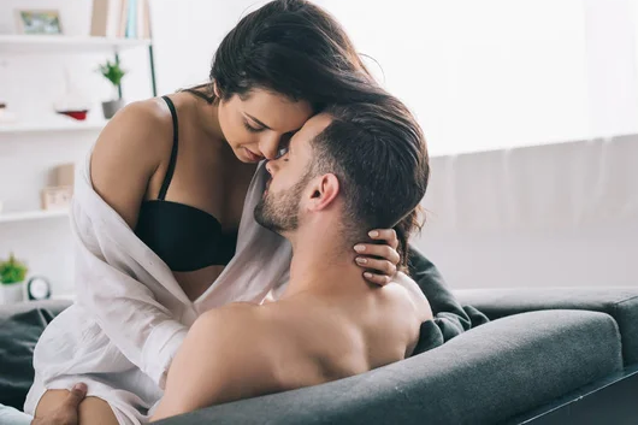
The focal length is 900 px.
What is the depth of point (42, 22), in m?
4.430
